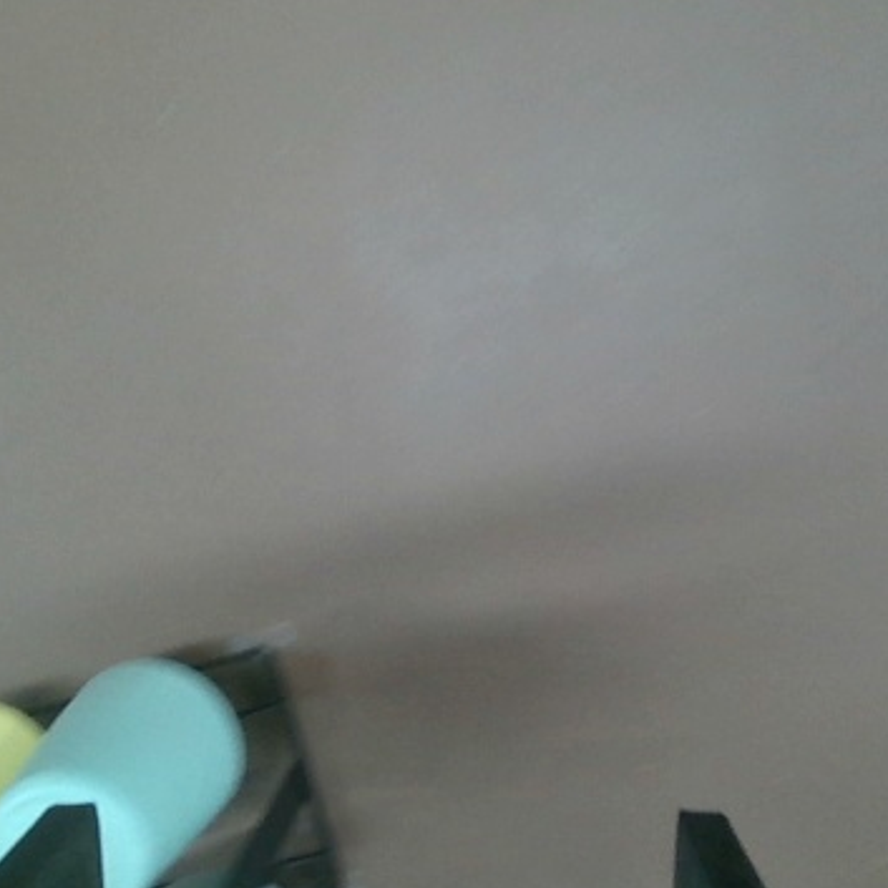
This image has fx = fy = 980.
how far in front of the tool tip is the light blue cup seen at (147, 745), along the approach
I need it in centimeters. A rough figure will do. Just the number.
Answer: 19
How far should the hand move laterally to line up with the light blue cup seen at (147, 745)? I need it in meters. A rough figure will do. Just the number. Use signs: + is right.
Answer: -0.10
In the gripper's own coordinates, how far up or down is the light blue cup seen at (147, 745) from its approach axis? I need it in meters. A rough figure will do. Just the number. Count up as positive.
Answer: -0.06
